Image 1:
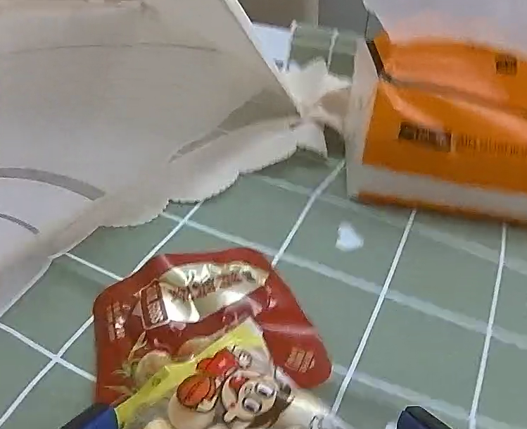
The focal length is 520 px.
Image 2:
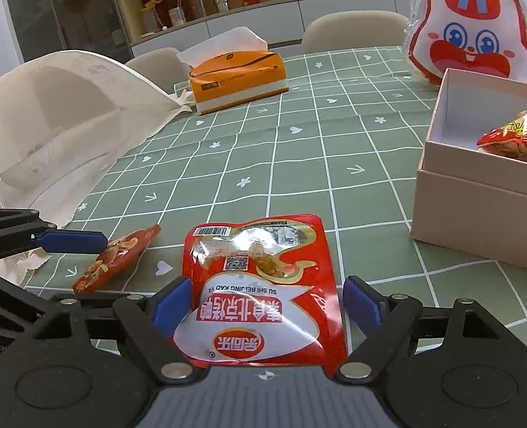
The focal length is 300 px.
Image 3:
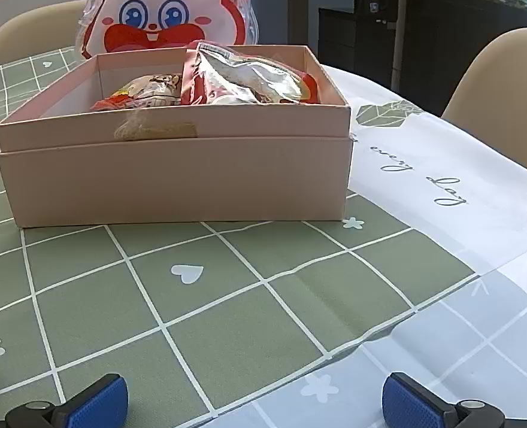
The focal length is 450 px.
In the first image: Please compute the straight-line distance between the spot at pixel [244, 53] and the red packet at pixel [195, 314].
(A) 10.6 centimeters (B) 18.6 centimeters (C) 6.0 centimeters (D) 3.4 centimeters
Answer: B
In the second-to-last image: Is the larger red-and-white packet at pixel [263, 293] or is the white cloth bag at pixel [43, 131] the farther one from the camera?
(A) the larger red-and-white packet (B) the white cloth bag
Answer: B
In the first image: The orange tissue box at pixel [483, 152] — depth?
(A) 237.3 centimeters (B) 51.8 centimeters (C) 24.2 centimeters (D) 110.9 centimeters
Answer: C
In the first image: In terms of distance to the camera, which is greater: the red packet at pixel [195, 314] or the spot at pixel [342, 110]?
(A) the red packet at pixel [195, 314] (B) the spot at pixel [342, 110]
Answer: B
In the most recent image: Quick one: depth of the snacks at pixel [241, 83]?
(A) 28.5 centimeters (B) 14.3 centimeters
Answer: A
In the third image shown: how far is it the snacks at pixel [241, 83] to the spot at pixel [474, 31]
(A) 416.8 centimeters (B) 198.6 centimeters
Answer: B
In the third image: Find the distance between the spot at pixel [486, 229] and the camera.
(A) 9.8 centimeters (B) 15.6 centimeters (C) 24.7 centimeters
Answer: C
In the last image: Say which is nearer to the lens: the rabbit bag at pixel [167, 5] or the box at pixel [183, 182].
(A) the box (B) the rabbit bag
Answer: A
